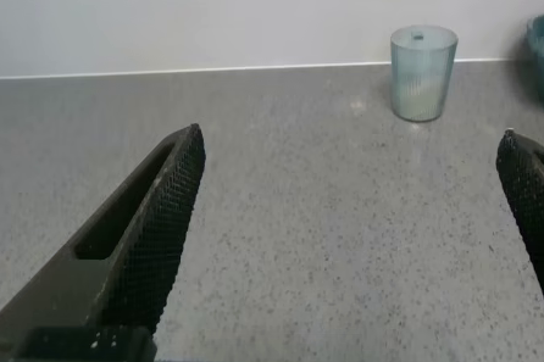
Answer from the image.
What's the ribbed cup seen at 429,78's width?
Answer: 7.1 cm
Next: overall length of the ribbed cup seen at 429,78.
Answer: 13.0 cm
